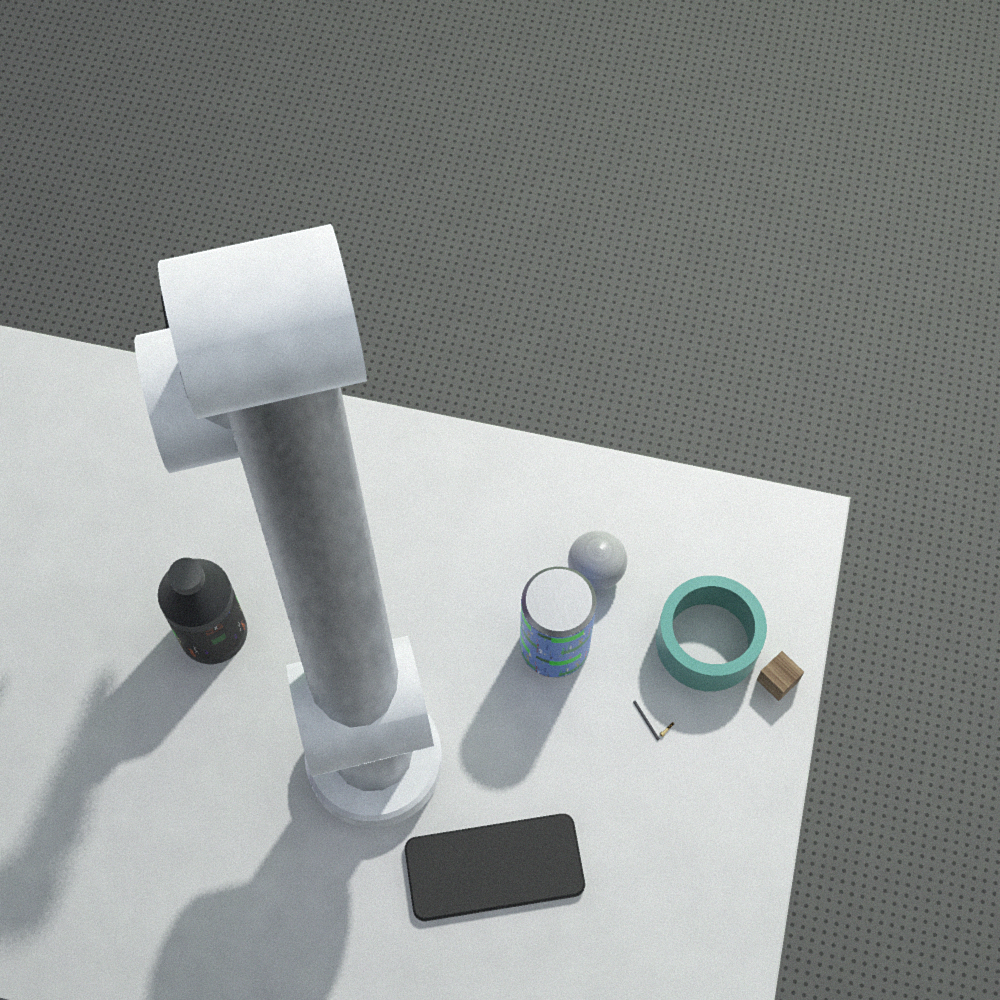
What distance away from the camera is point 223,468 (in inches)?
63.24

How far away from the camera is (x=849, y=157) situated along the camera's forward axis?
109.78 inches

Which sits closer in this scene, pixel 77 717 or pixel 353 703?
pixel 353 703

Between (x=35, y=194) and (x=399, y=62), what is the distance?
671mm

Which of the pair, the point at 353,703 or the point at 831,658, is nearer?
the point at 353,703

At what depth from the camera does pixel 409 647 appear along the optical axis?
130.5cm

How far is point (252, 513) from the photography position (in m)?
1.587

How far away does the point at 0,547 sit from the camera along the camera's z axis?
157.2 centimetres

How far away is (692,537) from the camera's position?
1577 millimetres

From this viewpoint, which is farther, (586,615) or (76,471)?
(76,471)

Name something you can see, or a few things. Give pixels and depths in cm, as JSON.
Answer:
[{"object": "phone", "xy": [494, 867], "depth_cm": 143.8}, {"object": "can", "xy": [557, 621], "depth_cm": 141.2}]

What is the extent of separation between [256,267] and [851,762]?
1665 millimetres

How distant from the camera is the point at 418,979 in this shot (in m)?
1.407

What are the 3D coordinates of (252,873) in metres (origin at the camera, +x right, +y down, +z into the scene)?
(-0.220, 0.332, 1.444)

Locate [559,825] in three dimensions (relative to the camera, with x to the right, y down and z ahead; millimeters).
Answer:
(53, 291, 1453)

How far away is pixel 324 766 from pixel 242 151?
1.730 m

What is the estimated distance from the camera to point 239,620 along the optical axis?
58.76 inches

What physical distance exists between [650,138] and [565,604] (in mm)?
1573
